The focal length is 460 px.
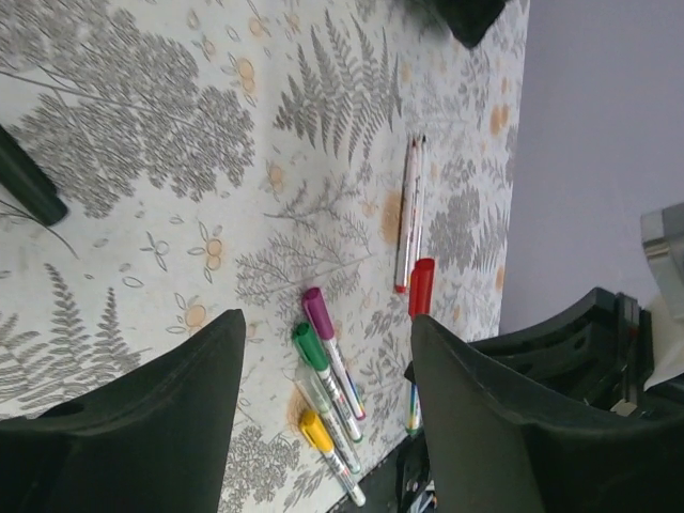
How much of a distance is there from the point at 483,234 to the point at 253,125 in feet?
1.416

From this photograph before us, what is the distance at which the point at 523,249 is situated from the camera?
758 mm

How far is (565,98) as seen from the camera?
0.684 m

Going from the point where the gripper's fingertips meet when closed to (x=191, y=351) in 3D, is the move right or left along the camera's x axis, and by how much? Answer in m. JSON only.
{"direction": "left", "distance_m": 0.030}

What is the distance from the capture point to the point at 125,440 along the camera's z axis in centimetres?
6.1

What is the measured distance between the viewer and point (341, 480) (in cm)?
38.1

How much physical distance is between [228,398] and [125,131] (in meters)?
0.131

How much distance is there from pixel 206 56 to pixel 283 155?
0.072 metres

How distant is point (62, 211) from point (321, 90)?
0.596 feet

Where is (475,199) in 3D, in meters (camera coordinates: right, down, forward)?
(0.164, -0.070, 0.568)

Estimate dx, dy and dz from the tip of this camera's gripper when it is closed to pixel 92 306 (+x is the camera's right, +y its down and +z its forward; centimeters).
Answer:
(-10.1, 0.1, 4.2)

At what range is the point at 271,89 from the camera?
0.857 ft

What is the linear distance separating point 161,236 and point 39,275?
5.5cm

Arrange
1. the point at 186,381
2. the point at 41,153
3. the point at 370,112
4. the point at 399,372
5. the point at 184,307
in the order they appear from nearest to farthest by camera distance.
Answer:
the point at 186,381 → the point at 41,153 → the point at 184,307 → the point at 370,112 → the point at 399,372

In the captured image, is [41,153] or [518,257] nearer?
[41,153]

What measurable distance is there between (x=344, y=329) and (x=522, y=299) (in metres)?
0.517

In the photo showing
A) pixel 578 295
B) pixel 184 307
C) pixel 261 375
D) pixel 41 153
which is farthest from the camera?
pixel 578 295

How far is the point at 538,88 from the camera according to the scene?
0.703m

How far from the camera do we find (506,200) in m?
0.681

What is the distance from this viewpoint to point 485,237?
619mm

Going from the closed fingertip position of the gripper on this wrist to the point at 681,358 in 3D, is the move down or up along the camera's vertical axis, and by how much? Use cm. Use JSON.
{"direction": "down", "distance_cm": 2.3}

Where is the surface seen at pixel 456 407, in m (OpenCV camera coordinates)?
(0.023, 0.030, 0.091)

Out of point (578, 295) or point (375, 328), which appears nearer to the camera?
point (375, 328)

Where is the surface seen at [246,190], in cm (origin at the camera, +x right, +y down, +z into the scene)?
(-5.3, -3.6, 25.4)

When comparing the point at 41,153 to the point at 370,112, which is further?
the point at 370,112

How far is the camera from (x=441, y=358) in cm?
10.4

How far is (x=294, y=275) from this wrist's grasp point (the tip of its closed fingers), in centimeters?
15.2
